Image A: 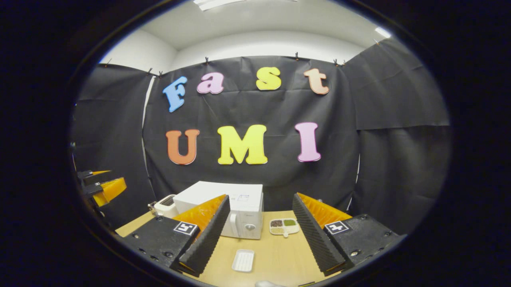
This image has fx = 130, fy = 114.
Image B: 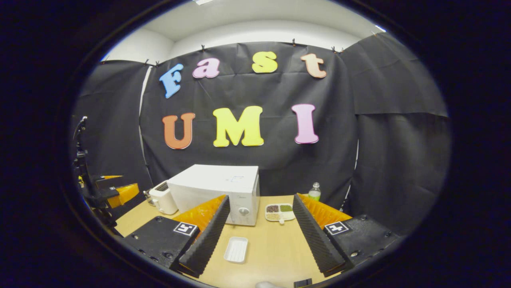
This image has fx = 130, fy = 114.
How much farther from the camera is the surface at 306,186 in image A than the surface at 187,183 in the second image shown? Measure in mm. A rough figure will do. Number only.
371
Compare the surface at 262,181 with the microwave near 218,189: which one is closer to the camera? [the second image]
microwave near 218,189
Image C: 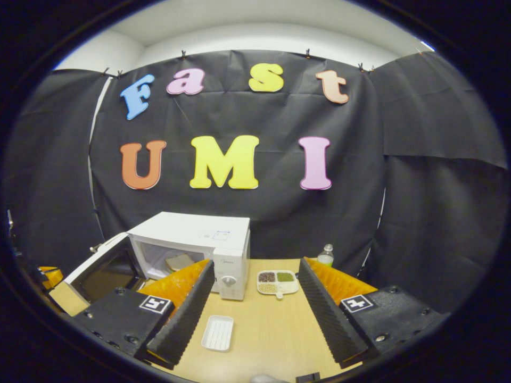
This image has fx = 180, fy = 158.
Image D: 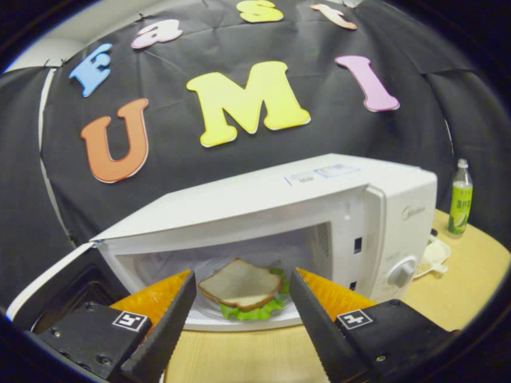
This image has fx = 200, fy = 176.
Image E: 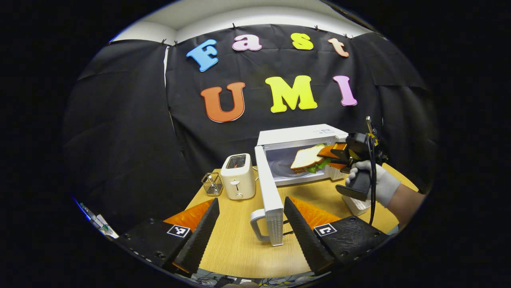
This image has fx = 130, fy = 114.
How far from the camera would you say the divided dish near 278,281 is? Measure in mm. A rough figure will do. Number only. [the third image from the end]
575
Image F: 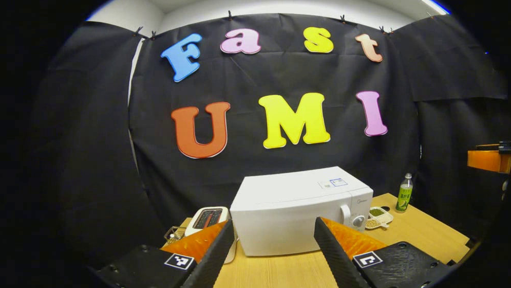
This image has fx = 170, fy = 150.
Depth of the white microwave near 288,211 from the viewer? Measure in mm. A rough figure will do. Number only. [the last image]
376
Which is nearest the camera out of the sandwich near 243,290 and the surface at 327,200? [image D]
surface at 327,200
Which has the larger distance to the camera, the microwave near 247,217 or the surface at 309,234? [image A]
microwave near 247,217
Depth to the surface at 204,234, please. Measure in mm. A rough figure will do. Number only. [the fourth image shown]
171
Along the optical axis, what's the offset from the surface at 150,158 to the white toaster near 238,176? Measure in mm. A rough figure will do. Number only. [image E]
-132
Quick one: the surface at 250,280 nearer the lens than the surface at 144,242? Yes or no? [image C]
no
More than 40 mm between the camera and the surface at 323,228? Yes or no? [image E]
yes
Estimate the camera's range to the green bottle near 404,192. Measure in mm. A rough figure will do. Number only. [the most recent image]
447
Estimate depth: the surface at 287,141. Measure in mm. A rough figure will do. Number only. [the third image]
824
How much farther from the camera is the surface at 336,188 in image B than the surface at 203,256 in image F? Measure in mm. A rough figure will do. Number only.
797
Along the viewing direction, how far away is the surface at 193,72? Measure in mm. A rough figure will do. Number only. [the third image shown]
722
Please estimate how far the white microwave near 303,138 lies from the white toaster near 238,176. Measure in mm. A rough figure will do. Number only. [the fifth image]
313
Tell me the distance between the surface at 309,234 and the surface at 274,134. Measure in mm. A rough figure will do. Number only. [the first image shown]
837
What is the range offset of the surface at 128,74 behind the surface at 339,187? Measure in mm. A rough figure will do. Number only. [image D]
280
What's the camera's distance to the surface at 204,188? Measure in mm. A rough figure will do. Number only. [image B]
452
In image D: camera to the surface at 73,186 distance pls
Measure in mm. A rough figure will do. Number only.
501
